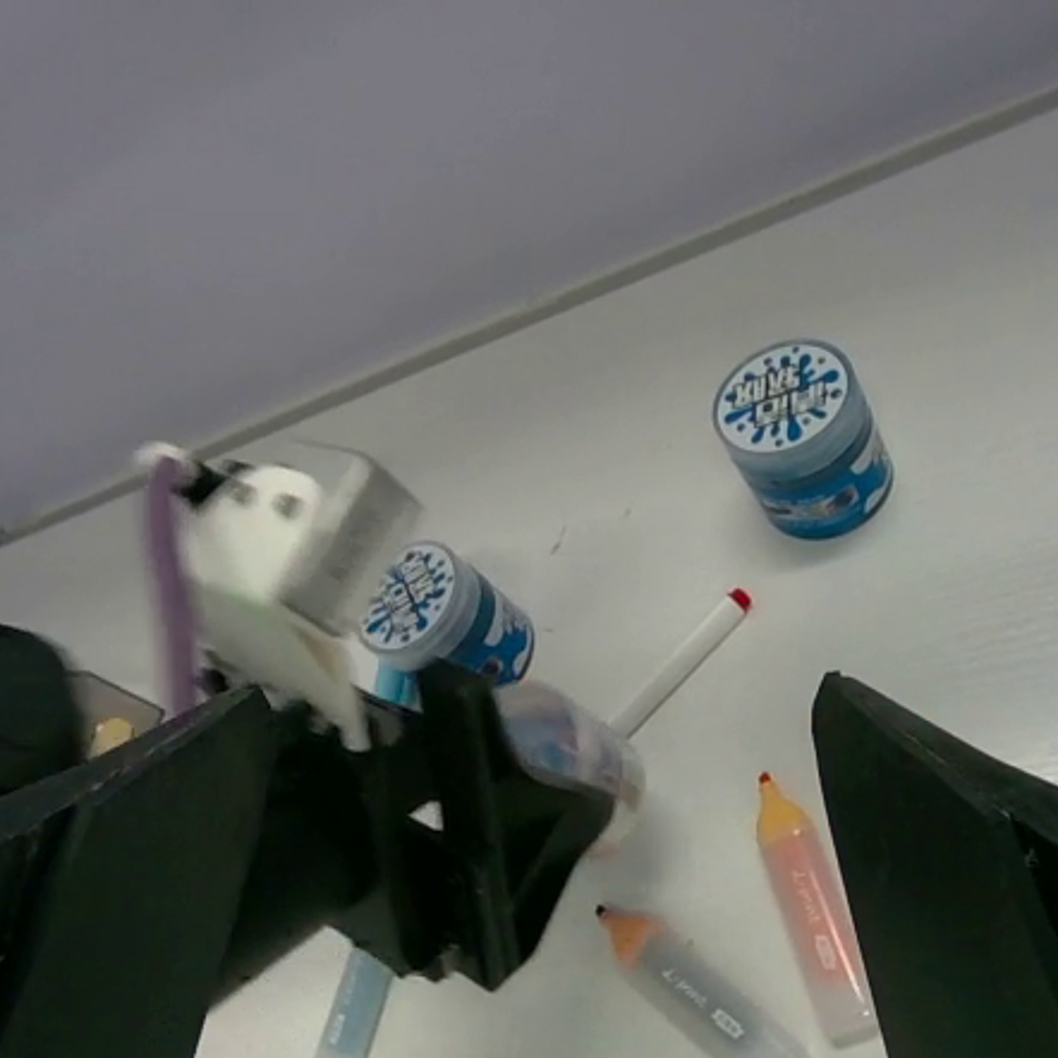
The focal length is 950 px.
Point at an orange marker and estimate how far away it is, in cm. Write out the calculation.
Location: (805, 884)
Edge pixels: (770, 776), (858, 1040)
Size in pixels = sqrt((858 - 770)^2 + (1040 - 776)^2) = 278 px
True size ≈ 10.3 cm
Depth = focal length * true size / size in pixels = 950 * 10.3 / 278 = 35.2 cm
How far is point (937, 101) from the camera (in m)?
0.56
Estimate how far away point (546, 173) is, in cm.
60.5
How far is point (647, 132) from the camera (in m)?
0.58
